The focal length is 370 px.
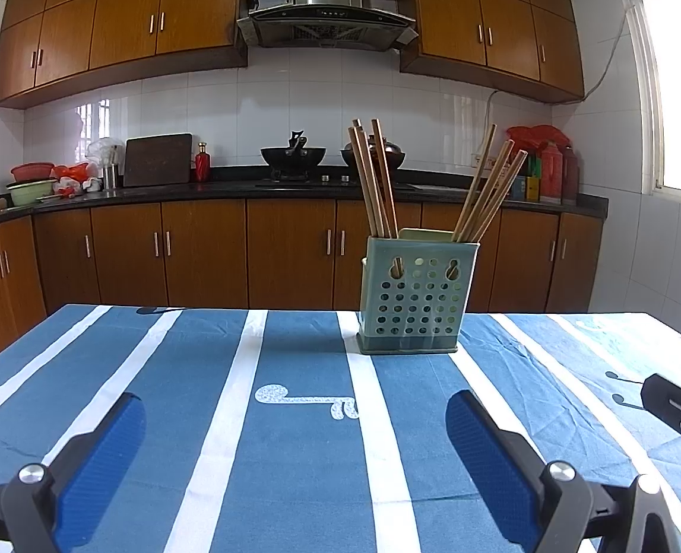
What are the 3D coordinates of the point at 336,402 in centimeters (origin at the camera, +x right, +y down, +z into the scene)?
(-0.2, 12.2, 34.0)

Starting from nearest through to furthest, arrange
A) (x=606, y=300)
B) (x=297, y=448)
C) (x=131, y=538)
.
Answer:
(x=131, y=538) < (x=297, y=448) < (x=606, y=300)

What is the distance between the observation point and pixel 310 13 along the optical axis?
139.3 centimetres

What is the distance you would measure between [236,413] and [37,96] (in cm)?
246.1

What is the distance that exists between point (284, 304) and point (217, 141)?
41.75 inches

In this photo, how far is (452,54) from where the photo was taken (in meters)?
1.588

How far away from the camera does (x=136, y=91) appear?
69.86 inches

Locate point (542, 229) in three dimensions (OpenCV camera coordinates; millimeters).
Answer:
(1048, -251, 1670)

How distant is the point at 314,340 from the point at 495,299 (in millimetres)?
1532

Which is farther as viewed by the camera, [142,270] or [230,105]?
[230,105]

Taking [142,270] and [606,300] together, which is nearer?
[142,270]

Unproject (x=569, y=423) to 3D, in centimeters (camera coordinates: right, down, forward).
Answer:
(24.4, 14.6, 30.2)

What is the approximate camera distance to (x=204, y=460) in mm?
244

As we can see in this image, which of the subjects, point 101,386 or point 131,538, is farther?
point 101,386

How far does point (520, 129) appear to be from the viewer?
201.2 cm

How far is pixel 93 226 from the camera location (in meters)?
1.419

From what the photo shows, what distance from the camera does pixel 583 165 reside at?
1.845 meters

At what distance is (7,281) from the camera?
3.841 ft

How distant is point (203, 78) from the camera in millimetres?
1816

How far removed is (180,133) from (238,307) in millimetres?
1133

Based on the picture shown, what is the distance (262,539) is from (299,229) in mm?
1420

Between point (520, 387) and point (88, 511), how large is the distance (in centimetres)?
42.1

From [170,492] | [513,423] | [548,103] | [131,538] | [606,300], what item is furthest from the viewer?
[548,103]
